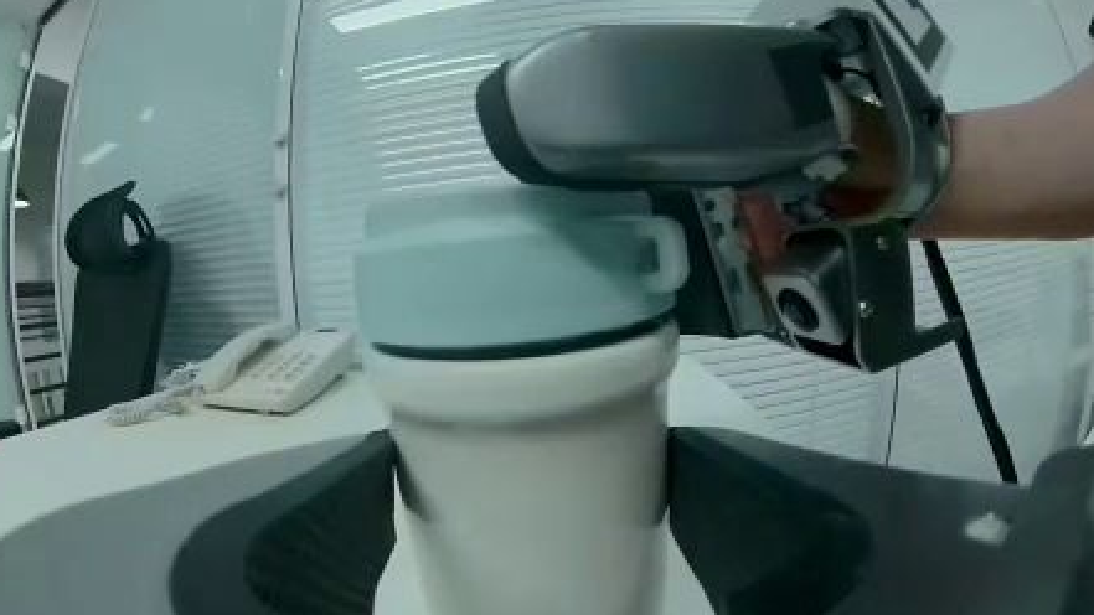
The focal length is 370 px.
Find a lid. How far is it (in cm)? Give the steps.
Pixel: (489, 269)
Endpoints: (520, 187), (520, 353)
Apparent span = 353 - 187 = 166 px
True span: about 2.9 cm
Distance = focal length * true span / apparent span = 370 * 2.9 / 166 = 6.5 cm
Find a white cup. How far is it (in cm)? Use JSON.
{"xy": [529, 460], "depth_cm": 6.4}
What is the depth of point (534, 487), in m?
0.065
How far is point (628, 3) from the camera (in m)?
0.562
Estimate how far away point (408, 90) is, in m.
0.598
